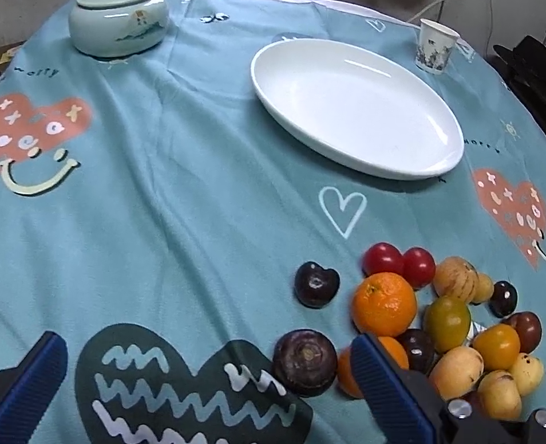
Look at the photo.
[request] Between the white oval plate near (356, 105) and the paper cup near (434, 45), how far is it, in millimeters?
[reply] 249 mm
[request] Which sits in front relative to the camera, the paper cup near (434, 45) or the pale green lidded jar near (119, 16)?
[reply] the pale green lidded jar
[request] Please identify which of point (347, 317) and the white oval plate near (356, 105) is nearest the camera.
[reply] point (347, 317)
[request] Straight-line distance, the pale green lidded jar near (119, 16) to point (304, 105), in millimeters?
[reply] 243 mm
